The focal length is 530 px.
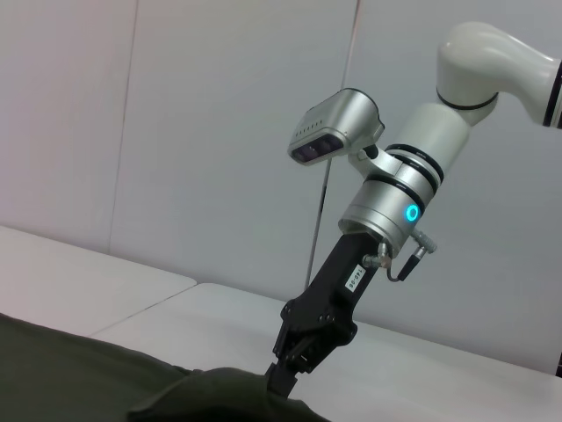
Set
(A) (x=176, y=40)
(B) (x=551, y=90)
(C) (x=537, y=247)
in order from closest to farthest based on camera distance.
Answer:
(B) (x=551, y=90) < (C) (x=537, y=247) < (A) (x=176, y=40)

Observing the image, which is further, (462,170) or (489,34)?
(462,170)

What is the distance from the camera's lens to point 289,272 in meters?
0.896

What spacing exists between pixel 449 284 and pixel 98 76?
696 millimetres

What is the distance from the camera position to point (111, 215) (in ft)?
3.250

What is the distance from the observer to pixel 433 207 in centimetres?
81.8

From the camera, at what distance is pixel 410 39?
0.802 metres

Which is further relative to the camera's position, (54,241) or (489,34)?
(54,241)

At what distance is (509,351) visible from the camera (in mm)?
803

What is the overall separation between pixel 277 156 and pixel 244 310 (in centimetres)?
25.6

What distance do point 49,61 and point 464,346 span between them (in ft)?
2.850

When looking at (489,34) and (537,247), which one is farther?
(537,247)

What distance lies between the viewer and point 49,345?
1.945ft

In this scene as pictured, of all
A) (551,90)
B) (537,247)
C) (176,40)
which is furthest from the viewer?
(176,40)

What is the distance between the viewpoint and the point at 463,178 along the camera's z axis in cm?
80.1

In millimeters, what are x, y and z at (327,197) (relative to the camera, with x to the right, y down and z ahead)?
(85, -27, 864)

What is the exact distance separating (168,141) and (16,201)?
347 millimetres

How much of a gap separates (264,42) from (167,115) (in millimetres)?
212

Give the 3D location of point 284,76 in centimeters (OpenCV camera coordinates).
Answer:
(1.6, -22.2, 86.6)

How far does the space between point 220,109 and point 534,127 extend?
0.482 meters

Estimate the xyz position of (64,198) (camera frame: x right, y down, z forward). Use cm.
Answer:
(-39.6, -3.0, 101.6)

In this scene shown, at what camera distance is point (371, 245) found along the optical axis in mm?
477

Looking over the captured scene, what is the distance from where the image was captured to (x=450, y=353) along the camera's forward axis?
785 millimetres
